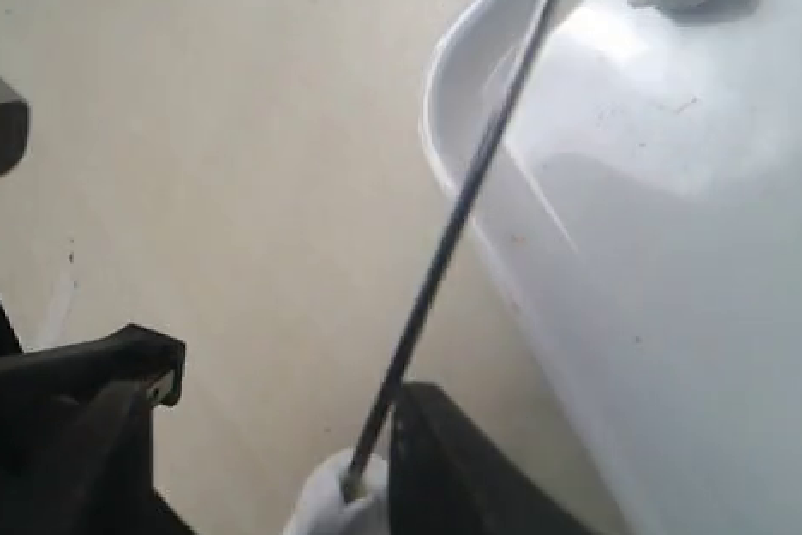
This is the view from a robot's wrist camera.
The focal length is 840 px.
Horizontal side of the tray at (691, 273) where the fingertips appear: left
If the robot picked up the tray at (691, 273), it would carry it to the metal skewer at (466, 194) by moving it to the left in the frame.
